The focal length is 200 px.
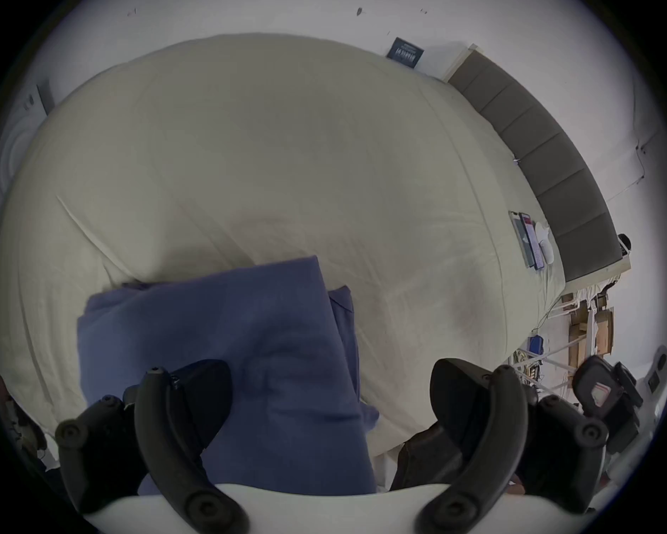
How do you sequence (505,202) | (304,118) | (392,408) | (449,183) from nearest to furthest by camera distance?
1. (392,408)
2. (304,118)
3. (449,183)
4. (505,202)

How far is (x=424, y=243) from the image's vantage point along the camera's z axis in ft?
0.646

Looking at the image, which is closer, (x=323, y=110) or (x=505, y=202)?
(x=323, y=110)

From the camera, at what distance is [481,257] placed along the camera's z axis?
8.96 inches

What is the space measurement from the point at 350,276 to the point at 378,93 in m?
0.363

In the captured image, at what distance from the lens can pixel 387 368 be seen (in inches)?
6.03

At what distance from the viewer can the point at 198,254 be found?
130 mm

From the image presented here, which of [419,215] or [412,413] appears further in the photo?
[419,215]

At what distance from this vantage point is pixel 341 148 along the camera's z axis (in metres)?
0.199

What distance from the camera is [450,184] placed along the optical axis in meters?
0.248

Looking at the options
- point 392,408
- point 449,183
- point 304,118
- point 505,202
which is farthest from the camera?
point 505,202

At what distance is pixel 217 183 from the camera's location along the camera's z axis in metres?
0.148

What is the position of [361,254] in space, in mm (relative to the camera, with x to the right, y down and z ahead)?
(24, -11, 170)

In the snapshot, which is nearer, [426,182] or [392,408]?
[392,408]

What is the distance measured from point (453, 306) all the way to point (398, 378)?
0.100 m

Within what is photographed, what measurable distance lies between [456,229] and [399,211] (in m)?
0.091

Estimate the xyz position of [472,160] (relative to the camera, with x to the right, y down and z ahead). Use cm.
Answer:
(28.0, -21.3, 30.6)

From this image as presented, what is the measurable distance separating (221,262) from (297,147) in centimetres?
13.6

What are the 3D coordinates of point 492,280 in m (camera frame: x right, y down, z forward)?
(0.223, 0.019, 0.226)

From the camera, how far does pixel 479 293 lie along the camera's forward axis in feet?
0.688

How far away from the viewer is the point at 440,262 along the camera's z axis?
19.9 cm

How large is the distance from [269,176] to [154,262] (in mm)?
123

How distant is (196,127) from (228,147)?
6.5 centimetres
